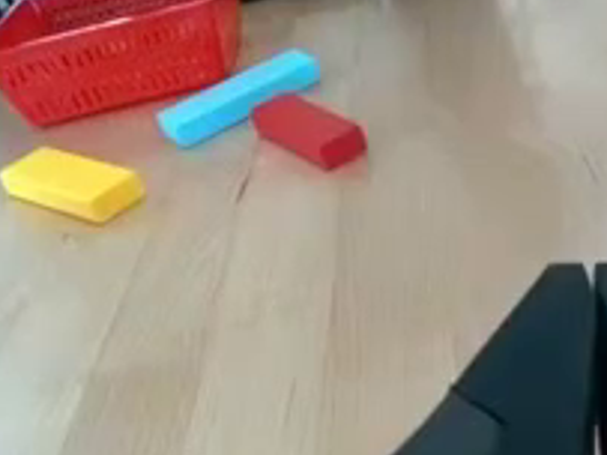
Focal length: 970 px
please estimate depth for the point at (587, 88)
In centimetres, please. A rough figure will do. 47 centimetres
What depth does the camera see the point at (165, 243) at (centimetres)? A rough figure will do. 47 centimetres
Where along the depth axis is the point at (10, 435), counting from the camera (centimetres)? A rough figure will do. 38 centimetres
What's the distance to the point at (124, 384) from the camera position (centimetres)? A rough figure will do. 38 centimetres
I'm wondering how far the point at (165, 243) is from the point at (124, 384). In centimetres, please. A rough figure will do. 10 centimetres
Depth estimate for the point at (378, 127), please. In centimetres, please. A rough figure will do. 50 centimetres
